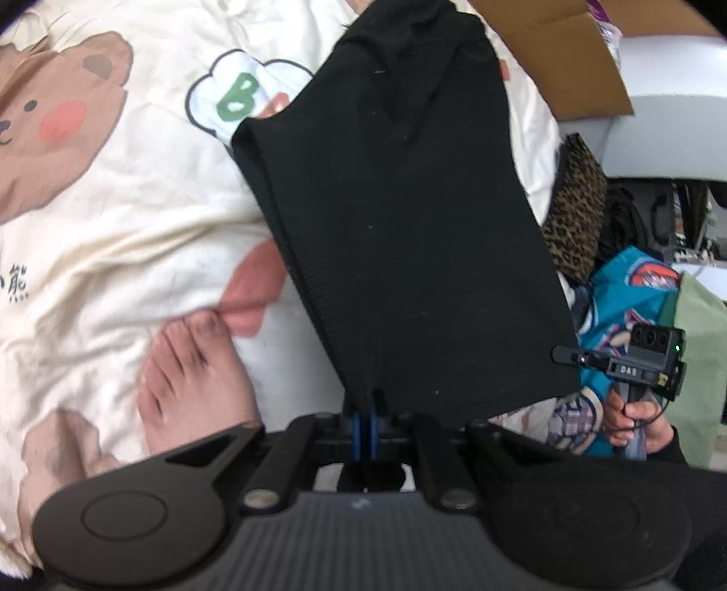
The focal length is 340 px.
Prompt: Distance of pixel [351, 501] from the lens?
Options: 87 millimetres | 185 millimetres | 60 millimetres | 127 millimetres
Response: 60 millimetres

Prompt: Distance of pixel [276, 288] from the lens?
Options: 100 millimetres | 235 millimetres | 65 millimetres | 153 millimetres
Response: 235 millimetres

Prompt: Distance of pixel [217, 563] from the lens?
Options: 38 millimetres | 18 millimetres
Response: 38 millimetres

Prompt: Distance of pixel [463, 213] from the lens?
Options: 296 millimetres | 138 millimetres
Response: 296 millimetres

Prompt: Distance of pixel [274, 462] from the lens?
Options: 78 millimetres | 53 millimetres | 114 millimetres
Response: 78 millimetres

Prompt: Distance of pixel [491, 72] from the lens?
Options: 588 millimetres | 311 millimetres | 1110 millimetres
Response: 311 millimetres

